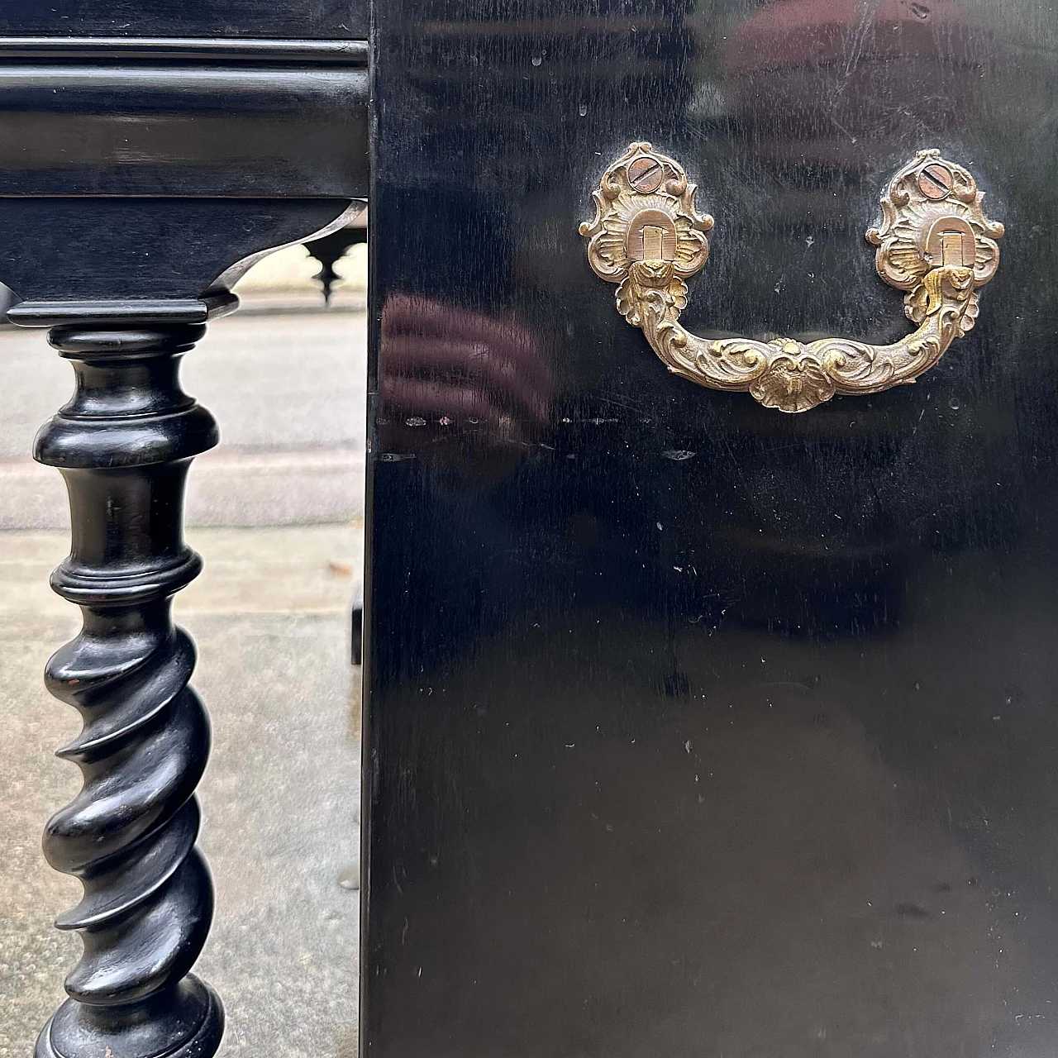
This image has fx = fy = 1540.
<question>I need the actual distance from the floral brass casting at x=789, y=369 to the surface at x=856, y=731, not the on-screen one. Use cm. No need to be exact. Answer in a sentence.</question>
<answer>Measured in 3D, the distance from the floral brass casting at x=789, y=369 to the surface at x=856, y=731 is 13cm.</answer>
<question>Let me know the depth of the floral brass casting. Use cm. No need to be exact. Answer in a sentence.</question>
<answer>The distance from the camera to the floral brass casting is 50cm.</answer>
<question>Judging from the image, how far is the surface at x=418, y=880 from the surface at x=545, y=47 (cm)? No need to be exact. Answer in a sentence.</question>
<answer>The direct distance between the surface at x=418, y=880 and the surface at x=545, y=47 works out to 27cm.</answer>
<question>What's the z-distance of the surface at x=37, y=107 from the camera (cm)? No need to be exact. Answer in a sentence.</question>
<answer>The surface at x=37, y=107 lies at roughly 47cm from the camera.</answer>
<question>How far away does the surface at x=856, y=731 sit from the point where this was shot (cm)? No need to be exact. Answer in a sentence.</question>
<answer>The surface at x=856, y=731 is at a depth of 52cm.</answer>
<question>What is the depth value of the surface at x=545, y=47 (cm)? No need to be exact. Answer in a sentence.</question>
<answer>The surface at x=545, y=47 appears at a camera distance of 49cm.</answer>
